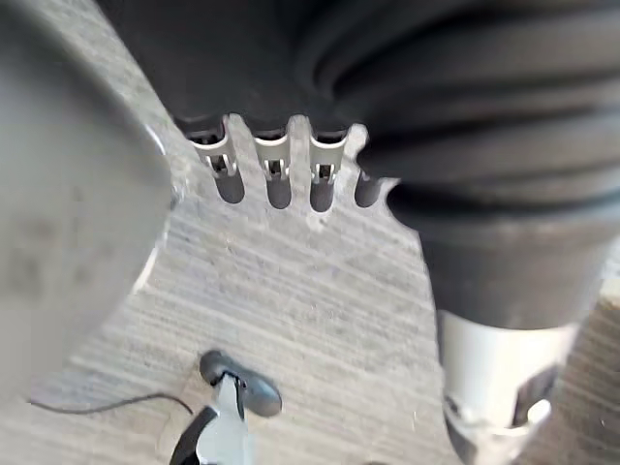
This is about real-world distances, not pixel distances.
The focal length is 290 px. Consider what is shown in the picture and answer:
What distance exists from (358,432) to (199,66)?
780 mm

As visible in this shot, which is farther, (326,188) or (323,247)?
(323,247)

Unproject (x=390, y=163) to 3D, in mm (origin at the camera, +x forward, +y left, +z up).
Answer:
(63, -16, 17)

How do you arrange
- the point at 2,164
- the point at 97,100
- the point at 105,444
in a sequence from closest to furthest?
the point at 2,164
the point at 97,100
the point at 105,444

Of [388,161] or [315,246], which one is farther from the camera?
[315,246]

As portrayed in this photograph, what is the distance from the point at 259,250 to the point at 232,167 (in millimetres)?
460

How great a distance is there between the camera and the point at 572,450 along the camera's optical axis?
814mm

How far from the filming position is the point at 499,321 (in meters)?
0.066

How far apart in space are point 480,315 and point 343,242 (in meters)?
0.571

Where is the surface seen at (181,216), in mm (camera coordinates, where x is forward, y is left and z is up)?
(566, 263, 47)

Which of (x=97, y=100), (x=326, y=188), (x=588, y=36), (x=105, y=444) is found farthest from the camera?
(x=105, y=444)

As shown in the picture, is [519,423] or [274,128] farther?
[274,128]

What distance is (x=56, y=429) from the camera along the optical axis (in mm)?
547

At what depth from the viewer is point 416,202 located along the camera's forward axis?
0.065 metres

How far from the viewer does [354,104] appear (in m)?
0.059

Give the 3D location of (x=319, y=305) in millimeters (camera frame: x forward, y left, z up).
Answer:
(634, -2, -140)

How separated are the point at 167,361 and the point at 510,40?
0.678m

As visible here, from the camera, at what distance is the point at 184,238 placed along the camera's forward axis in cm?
56.8

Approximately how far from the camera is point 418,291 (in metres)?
0.683

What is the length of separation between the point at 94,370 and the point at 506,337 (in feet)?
2.308

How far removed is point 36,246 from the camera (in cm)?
10.2

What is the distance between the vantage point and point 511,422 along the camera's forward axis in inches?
2.72

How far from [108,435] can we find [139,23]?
75.2 cm
